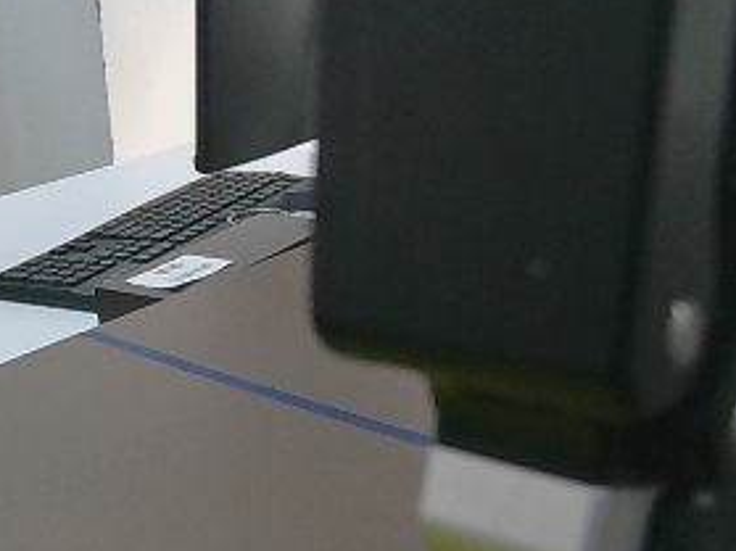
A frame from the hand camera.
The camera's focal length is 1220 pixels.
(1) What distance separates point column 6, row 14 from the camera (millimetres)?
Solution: 2313 mm
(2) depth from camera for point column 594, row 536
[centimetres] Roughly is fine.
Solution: 11 cm
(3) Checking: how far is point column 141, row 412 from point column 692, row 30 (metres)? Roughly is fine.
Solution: 0.54 m
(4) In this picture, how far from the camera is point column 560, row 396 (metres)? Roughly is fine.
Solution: 0.10 m
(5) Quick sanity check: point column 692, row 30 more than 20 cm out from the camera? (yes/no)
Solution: No
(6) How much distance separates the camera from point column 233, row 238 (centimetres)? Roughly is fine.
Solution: 103 cm
